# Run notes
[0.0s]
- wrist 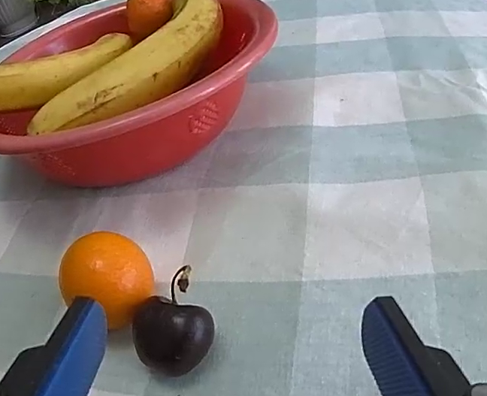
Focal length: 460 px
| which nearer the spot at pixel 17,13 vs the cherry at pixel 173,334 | cherry at pixel 173,334 |
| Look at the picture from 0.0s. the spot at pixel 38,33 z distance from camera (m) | 0.51 |
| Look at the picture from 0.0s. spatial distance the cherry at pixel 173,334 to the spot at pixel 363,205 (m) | 0.10 |
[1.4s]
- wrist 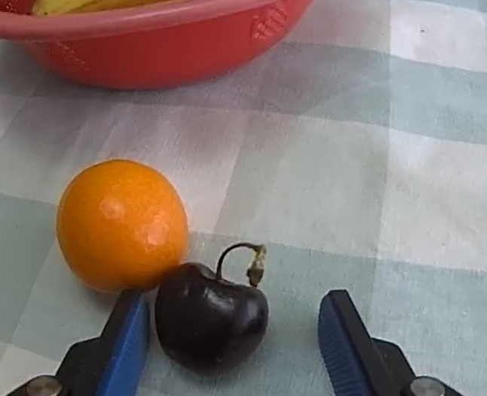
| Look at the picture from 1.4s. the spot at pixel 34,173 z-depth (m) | 0.17 |
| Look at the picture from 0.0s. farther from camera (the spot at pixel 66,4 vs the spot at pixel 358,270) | spot at pixel 66,4 |
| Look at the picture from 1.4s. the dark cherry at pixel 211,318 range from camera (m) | 0.11 |
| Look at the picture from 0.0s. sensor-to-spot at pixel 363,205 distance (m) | 0.20 |
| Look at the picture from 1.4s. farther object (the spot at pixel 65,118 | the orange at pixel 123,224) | spot at pixel 65,118 |
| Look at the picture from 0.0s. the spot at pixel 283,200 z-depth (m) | 0.22 |
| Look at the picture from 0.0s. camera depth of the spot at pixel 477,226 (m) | 0.18 |
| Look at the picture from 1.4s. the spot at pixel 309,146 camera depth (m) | 0.17 |
